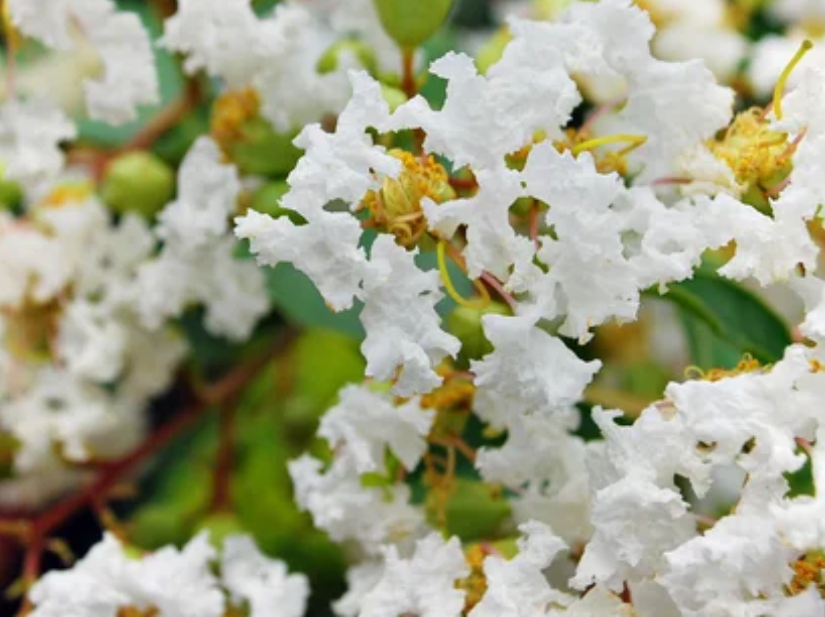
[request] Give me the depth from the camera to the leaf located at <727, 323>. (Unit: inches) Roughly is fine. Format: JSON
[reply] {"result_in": 7}
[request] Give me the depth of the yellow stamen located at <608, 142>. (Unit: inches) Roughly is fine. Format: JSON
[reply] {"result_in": 7}
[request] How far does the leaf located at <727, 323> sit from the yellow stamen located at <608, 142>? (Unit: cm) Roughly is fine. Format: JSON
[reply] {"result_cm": 2}
